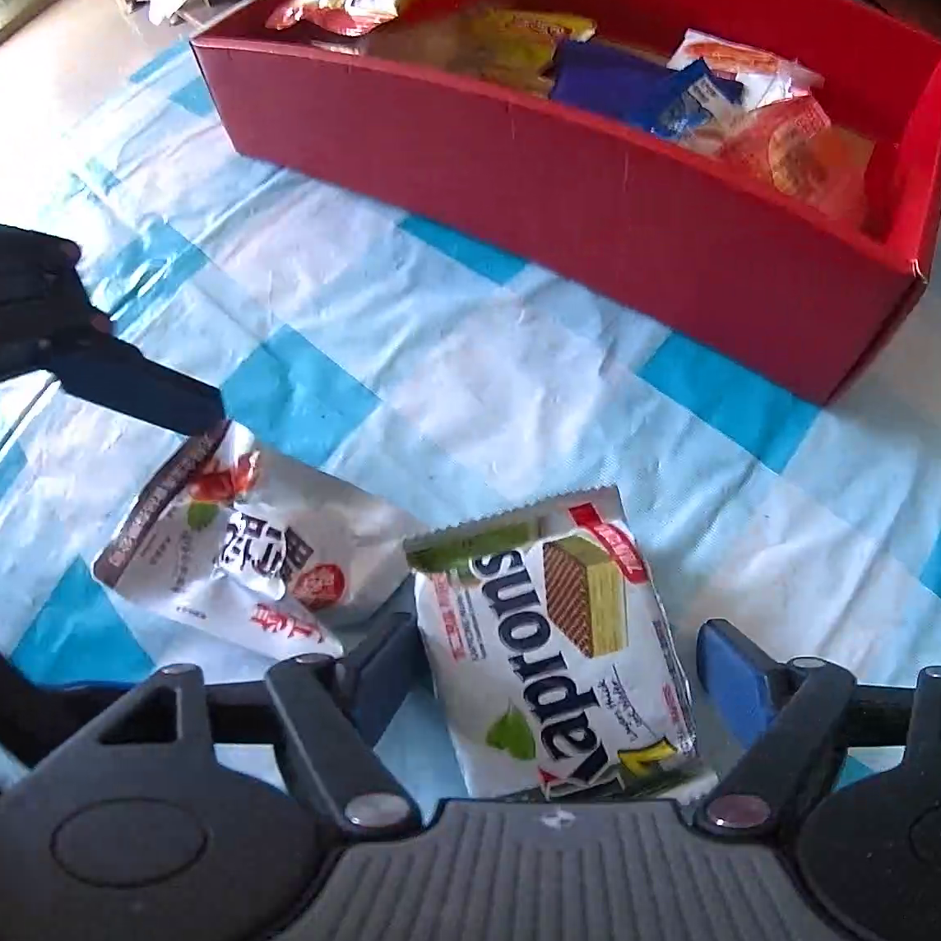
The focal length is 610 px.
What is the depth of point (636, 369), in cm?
18.7
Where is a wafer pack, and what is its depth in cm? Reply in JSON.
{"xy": [562, 689], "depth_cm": 12.8}
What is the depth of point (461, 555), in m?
0.139
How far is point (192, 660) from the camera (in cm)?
15.2
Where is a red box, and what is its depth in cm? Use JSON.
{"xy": [745, 270], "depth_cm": 15.1}
